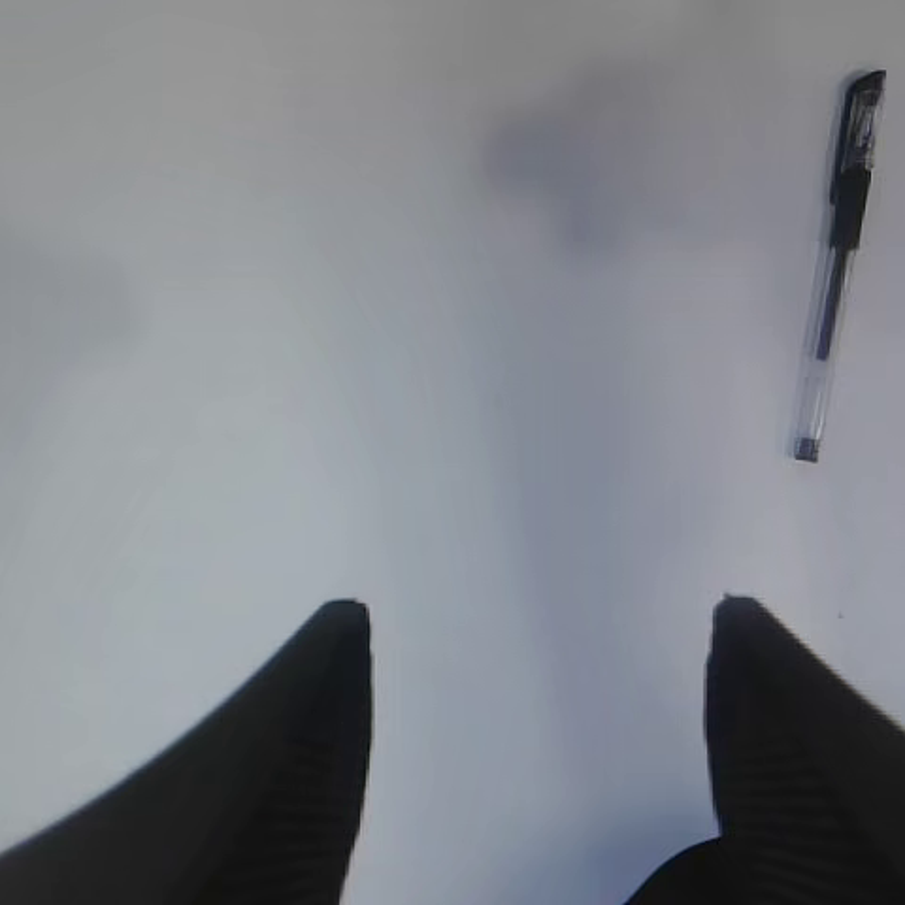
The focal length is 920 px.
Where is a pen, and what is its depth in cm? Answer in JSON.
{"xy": [866, 95], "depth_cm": 35.5}
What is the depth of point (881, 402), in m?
0.368
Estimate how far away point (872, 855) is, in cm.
6.9
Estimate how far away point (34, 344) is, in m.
0.318
